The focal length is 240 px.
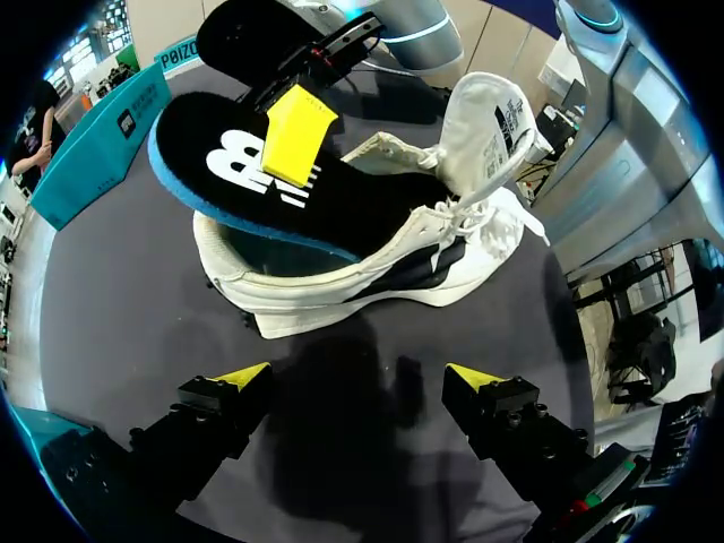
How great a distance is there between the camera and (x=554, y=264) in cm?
24.9

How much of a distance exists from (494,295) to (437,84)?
8.154ft

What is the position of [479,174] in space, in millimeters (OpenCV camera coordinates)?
(66, -57, 113)

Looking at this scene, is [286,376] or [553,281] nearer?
[286,376]

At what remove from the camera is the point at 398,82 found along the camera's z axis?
1.268ft

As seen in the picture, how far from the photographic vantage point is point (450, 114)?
11.2 centimetres

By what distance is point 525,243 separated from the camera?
253mm

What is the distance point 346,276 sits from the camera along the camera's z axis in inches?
4.82

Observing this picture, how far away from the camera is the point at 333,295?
0.445 ft

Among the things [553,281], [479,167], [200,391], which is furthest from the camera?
[553,281]

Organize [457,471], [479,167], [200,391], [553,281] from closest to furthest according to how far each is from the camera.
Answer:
[200,391], [479,167], [457,471], [553,281]

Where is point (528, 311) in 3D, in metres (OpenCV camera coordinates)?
(0.190, 0.039, 0.219)

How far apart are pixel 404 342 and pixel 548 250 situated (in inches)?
9.75

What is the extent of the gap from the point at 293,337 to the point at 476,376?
0.482ft

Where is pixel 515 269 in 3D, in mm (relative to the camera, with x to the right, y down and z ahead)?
(180, -8, 236)

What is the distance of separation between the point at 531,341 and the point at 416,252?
0.189 metres

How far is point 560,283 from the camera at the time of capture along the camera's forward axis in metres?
0.239

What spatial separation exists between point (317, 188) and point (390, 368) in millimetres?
154

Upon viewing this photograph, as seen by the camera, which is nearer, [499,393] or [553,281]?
[499,393]

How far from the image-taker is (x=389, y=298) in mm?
209

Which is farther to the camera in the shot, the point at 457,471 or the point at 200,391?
the point at 457,471

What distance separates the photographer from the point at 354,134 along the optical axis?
0.292 meters

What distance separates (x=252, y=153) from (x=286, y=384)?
0.554 ft
